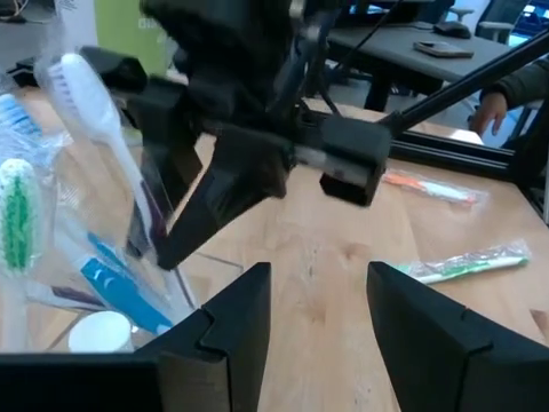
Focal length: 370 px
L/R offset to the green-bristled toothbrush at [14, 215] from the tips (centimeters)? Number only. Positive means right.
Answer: -8.2
